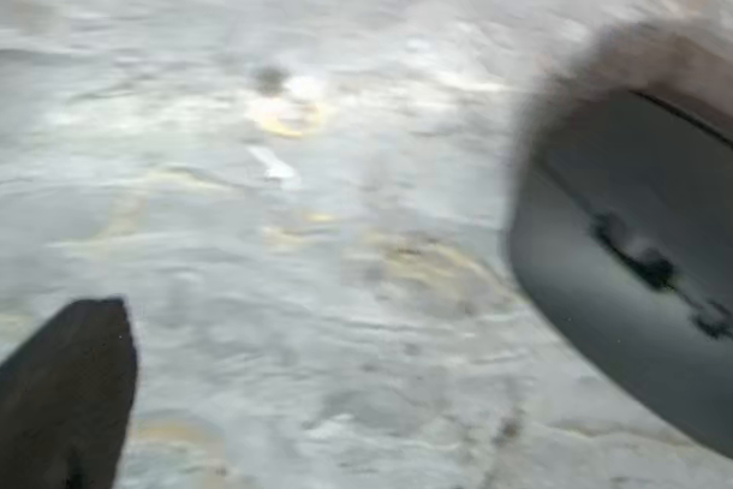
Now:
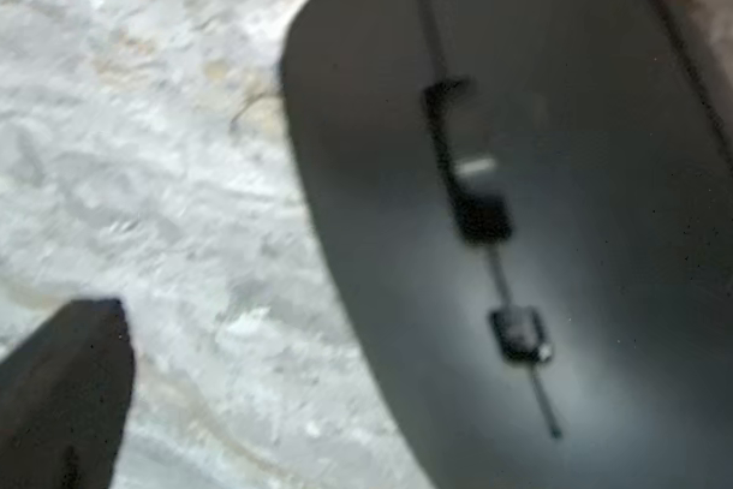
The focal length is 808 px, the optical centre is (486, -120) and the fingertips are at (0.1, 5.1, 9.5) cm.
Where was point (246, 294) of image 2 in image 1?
[336, 403]
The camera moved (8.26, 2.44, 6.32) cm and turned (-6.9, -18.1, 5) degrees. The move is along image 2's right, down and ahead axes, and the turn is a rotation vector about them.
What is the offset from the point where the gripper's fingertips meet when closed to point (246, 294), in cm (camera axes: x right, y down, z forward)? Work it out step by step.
Match in image 1: (336, 403)
Lens distortion: small
Without the rotation = (336, 403) rotated by (6.9, 18.1, -5) degrees = (634, 274)
Shift in x = 634 - 246 = 388 px
Pixels from centre = 634 - 486 = 148 px
Depth = (focal length × move right - pixels from centre × move ahead) / shift = (808 × 8.26 - 148 × 6.32) / 388 = (6674.08 - 935.36) / 388 = 5738.72 / 388 = 14.8 cm
Right of the camera ≈ -4.4 cm
Down from the camera ≈ 7.1 cm
Offset = (right, down, depth) - fingertips = (-4.4, 7.1, 14.8) - (0.1, 5.1, 9.5) = (-4.5, 2.0, 5.3) cm
Would closing now pinch that exact spot? no
